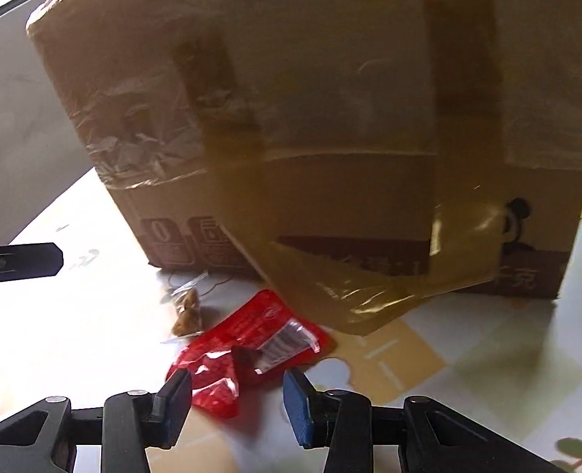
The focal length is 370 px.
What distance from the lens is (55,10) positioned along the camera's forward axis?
15.4cm

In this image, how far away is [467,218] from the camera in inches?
5.46

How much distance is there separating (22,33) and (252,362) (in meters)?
1.150

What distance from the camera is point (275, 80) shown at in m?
0.158

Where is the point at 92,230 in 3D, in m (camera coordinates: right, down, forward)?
(-0.218, -0.012, 0.378)

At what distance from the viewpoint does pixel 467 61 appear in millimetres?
126

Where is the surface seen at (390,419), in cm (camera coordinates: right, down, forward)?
(2.6, 4.5, 8.5)

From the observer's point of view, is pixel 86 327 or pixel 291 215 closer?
pixel 291 215

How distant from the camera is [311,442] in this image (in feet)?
0.282

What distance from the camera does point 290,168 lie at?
185mm

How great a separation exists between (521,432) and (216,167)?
20.0 centimetres

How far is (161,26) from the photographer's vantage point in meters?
0.152

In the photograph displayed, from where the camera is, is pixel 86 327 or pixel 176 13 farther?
pixel 86 327

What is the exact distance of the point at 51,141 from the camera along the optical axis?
37.22 inches

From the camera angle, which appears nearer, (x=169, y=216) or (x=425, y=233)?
(x=425, y=233)

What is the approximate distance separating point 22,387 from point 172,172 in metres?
0.212

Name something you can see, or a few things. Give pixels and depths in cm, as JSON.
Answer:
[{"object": "red snack packet", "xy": [250, 354], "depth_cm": 20.3}, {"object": "tall cardboard box", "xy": [330, 113], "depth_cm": 16.1}, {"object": "flowered tablecloth", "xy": [506, 389], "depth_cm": 15.2}]

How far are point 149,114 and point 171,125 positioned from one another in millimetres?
15
